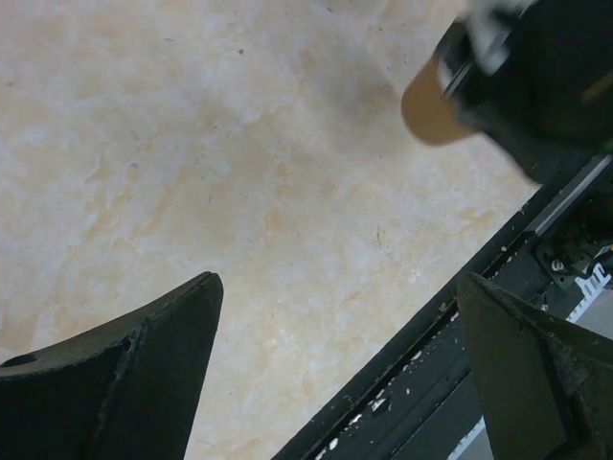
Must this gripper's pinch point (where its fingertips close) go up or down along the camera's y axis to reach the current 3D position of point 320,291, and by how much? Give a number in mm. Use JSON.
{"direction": "down", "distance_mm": 43}

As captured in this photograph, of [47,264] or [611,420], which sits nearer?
[611,420]

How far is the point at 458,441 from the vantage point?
1.486 feet

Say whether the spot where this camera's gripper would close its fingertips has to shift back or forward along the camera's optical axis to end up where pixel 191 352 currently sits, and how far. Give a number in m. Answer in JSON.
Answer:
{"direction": "back", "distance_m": 0.026}

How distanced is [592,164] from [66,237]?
593 millimetres

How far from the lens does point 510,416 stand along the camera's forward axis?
0.100 m

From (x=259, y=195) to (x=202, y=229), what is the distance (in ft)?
0.200

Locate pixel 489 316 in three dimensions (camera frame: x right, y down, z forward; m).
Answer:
(0.052, 0.025, 0.114)

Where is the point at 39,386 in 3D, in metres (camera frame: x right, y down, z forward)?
(-0.039, 0.023, 0.064)

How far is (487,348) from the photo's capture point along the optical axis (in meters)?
0.116

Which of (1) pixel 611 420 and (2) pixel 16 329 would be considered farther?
(2) pixel 16 329

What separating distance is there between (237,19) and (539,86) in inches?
12.10

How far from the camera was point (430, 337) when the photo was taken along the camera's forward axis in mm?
449

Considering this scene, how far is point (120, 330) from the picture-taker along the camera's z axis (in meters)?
0.096

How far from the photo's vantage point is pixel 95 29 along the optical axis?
36.3 cm

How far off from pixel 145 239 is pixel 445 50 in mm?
295

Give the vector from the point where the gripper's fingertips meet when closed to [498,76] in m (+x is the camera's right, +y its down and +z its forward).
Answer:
(0.071, -0.086, 0.023)

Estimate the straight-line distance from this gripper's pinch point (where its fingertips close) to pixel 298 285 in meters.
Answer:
0.266

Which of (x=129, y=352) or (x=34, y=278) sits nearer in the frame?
(x=129, y=352)

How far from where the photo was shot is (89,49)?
0.363 meters

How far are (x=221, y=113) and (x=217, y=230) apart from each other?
0.355 feet

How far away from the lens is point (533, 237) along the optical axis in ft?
1.560

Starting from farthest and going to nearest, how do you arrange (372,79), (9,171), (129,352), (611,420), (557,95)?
(372,79)
(9,171)
(557,95)
(129,352)
(611,420)

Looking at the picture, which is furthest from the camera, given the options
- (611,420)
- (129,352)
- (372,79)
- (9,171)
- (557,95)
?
(372,79)

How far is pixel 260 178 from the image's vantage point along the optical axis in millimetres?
400

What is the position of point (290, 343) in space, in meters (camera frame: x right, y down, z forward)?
(-0.015, 0.112, 0.411)
